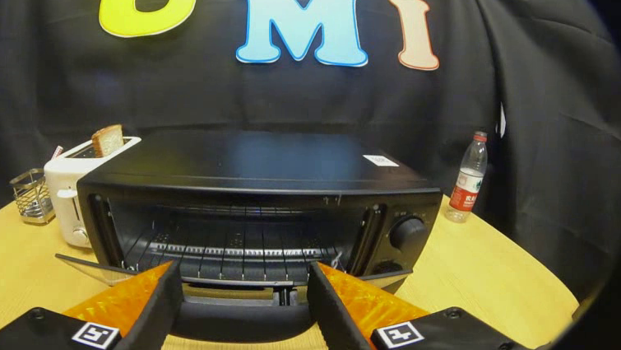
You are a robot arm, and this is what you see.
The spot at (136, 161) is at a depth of 25 cm.
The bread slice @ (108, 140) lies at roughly 36 cm from the camera.
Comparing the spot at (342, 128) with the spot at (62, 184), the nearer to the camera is the spot at (62, 184).
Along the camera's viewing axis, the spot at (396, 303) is 10 cm out.
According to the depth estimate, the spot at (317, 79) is 67 cm from the camera.
